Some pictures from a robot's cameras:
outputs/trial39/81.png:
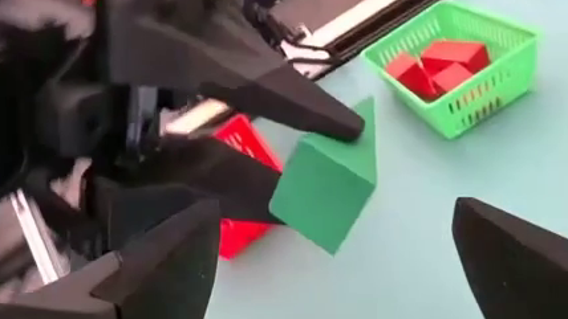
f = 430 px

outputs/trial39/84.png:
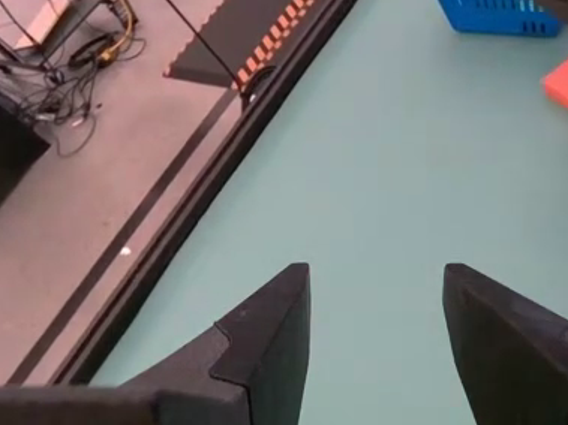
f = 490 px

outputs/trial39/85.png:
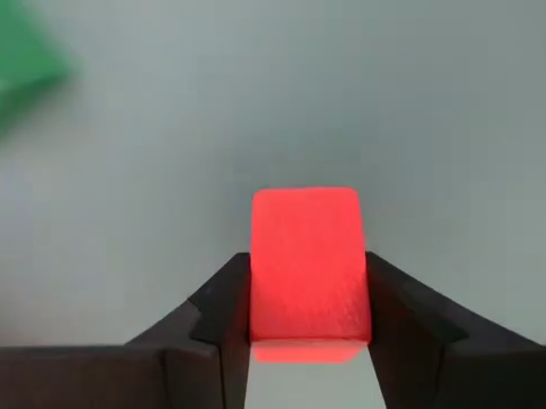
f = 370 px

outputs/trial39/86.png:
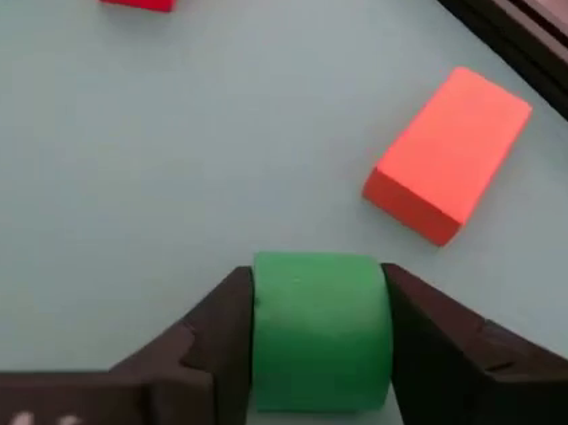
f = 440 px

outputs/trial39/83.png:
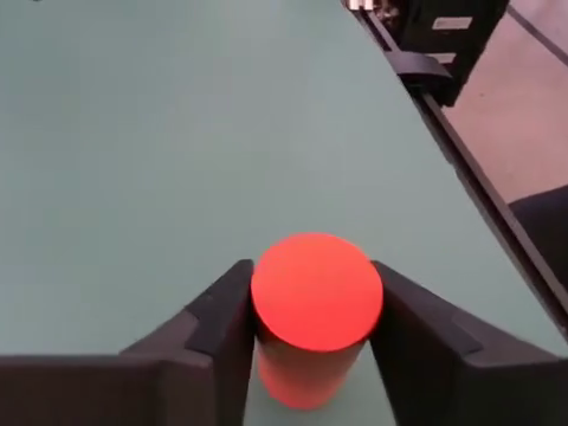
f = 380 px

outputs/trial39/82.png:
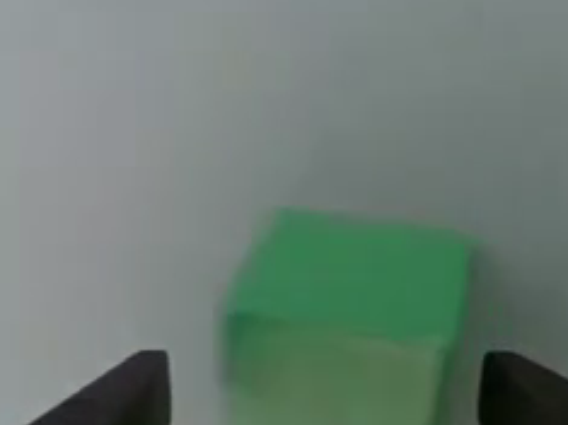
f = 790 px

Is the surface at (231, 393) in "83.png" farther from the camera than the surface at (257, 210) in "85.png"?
No.
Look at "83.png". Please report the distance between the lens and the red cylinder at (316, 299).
86 millimetres.
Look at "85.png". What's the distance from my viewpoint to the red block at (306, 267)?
95 millimetres.
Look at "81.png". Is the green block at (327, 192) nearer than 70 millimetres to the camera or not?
No.
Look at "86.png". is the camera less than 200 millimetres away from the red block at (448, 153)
Yes.
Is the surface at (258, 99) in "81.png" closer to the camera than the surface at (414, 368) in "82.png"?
No.
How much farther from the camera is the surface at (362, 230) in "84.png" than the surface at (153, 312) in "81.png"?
279 millimetres.
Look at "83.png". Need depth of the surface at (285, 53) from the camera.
244 millimetres.
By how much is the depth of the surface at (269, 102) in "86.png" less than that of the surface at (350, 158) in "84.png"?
240 millimetres.
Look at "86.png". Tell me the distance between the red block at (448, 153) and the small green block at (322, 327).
71 millimetres.
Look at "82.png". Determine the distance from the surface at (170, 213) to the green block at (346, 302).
39 millimetres.
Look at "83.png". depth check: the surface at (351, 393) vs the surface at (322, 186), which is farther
The surface at (322, 186).
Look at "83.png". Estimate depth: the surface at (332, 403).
121 millimetres.
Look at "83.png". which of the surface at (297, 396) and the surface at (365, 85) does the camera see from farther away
The surface at (365, 85).
